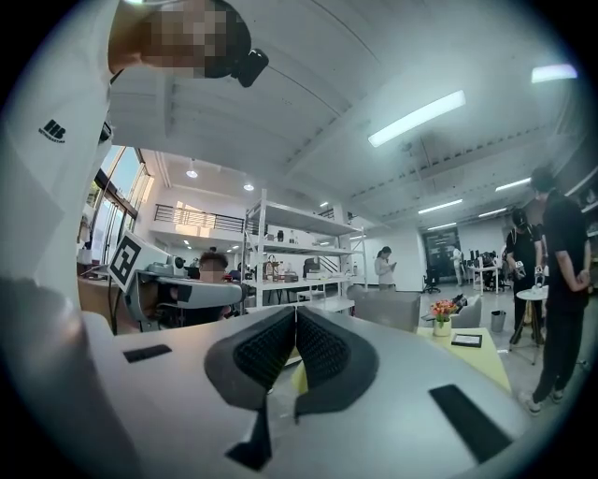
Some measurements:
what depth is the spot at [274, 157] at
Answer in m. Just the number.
2.23
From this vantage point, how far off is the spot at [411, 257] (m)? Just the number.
4.60
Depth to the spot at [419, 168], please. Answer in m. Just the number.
2.09
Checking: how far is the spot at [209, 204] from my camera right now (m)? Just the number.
6.88
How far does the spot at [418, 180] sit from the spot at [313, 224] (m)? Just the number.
2.36
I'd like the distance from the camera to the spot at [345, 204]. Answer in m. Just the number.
3.30
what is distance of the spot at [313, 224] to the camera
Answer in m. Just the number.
2.20
